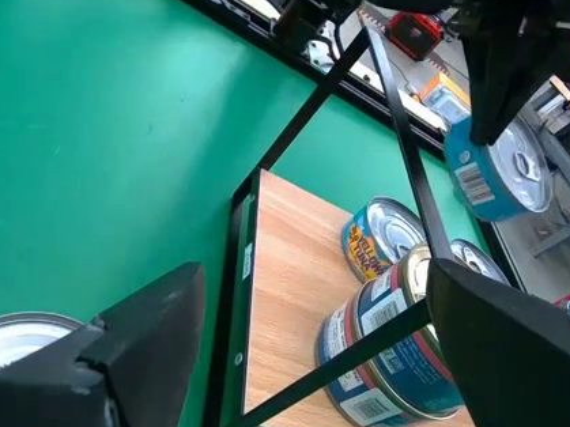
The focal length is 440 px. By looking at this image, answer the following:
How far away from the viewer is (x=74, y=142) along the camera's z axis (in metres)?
0.327

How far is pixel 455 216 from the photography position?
636 mm

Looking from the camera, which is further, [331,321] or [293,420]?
[331,321]

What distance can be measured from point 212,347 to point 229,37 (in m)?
0.437

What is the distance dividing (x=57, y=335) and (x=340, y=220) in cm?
23.4

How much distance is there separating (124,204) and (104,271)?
0.194 ft

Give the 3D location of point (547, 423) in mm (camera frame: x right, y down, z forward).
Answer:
(41, 33, 69)

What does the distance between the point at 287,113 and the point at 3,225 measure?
36.0 cm

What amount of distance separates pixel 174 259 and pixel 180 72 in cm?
23.9

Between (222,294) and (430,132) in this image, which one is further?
(430,132)

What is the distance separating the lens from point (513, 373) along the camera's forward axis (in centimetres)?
7.7

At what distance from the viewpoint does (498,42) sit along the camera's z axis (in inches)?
9.88

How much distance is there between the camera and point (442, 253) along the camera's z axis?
0.504 ft

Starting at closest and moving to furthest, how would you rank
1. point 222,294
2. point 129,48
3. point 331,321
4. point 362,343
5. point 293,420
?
point 362,343 < point 293,420 < point 331,321 < point 222,294 < point 129,48

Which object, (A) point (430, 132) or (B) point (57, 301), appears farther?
(A) point (430, 132)

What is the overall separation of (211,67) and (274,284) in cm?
32.3

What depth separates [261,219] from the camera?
1.036 feet

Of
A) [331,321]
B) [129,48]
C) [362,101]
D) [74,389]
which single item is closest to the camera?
[74,389]

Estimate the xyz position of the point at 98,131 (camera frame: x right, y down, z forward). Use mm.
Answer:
(-149, -66, 348)

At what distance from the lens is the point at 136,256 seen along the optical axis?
297mm

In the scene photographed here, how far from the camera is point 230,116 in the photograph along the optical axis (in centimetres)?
47.0

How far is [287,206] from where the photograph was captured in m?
0.344

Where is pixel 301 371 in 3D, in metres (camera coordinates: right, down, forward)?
(0.009, 0.090, 0.252)
